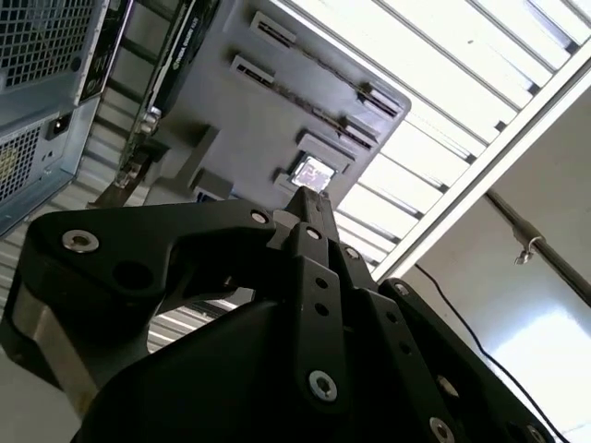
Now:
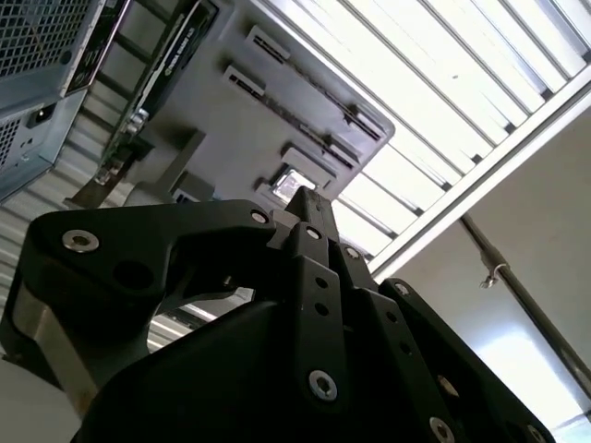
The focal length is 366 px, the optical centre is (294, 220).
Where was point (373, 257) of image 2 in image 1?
[400, 239]
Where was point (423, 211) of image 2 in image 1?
[448, 187]
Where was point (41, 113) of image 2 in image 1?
[57, 125]
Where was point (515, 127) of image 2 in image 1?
[540, 88]
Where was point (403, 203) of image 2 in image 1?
[426, 181]
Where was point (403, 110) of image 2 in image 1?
[417, 83]
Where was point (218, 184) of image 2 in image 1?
[236, 179]
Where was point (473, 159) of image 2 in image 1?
[496, 126]
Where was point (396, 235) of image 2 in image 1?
[422, 215]
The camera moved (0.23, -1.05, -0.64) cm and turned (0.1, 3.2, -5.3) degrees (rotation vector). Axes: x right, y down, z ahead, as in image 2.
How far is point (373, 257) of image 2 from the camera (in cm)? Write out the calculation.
Same point in image 1: (400, 239)
Lens distortion: small
Without the rotation = (400, 239) rotated by (-0.1, -3.2, 5.3) degrees = (376, 248)
Shift in y = 248 - 257 = -9 px, too small to triangulate
Depth by eye ≈ 43.6 cm
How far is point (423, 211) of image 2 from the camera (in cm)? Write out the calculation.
Same point in image 1: (448, 187)
Lens distortion: small
Without the rotation = (448, 187) rotated by (-0.1, -3.2, 5.3) degrees = (427, 201)
Shift in y = 201 - 211 = -10 px
Pixels from centre = 201 - 220 = -19 px
Depth = (focal length × move down - pixels from centre × move ahead) / shift = (366 × (-1.05) - (-19) × (-0.64)) / (-10) = (-384.3 - 12.16) / (-10) = -396.46 / (-10) = 39.6 cm
